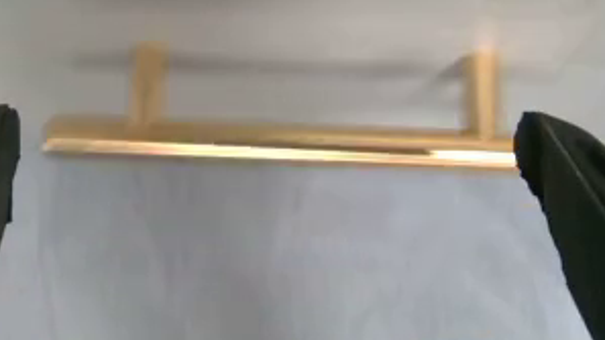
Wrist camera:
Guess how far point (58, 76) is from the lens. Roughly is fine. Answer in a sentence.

From the viewpoint of this photo, point (58, 76) is 0.38 m away.

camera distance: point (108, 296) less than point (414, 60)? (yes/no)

no

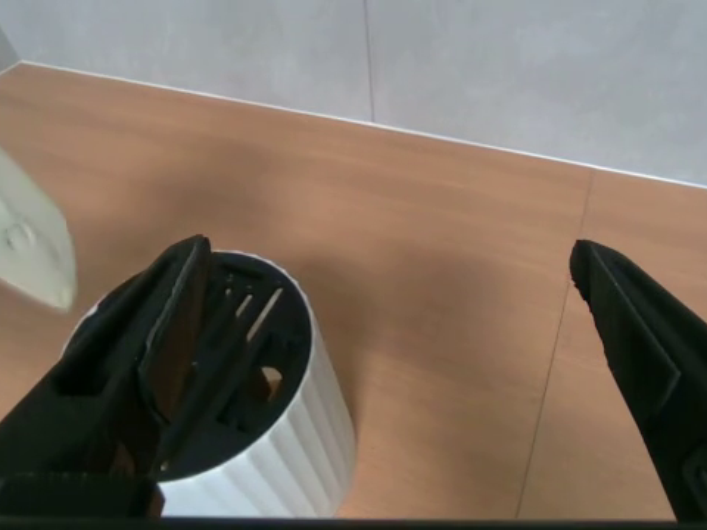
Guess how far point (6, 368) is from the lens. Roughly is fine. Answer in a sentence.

From the viewpoint of this photo, point (6, 368) is 0.54 m away.

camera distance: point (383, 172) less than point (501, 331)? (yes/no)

no

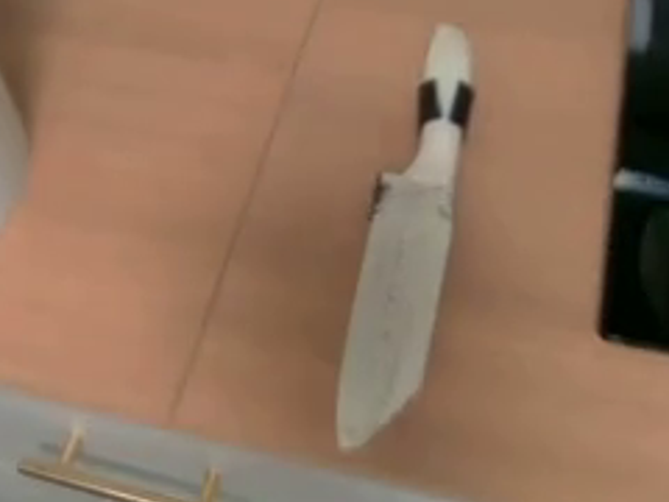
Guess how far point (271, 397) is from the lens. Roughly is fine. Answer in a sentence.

From the viewpoint of this photo, point (271, 397) is 0.46 m away.

